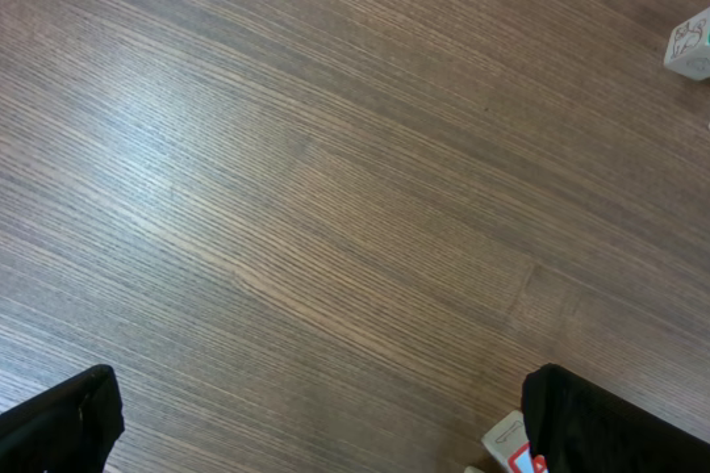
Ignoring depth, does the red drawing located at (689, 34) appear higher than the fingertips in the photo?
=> yes
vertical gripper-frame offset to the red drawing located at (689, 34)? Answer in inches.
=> up 2.8 inches
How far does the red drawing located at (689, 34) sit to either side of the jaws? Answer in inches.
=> right 9.3 inches
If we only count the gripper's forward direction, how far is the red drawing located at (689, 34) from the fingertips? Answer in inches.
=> 9.3 inches
